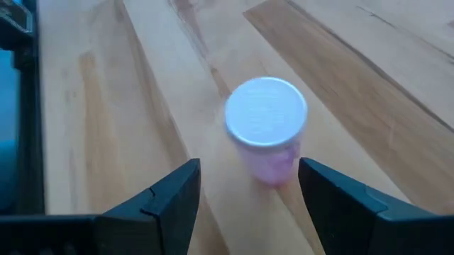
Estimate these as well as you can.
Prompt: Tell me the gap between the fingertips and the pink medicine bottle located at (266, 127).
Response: approx. 0.042 metres

